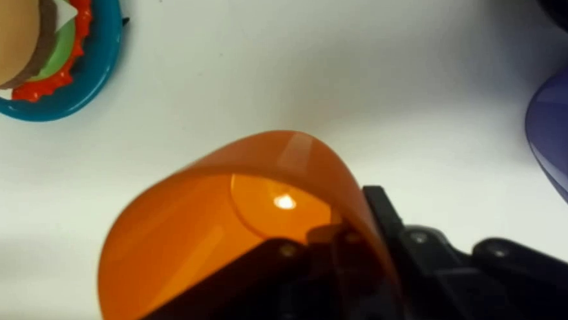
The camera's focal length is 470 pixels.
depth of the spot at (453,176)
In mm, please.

Approximately 228 millimetres.

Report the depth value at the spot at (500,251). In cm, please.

Approximately 12.1 centimetres.

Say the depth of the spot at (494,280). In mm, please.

Approximately 106 millimetres.

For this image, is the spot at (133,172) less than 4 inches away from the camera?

No.

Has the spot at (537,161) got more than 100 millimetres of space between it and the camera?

Yes.

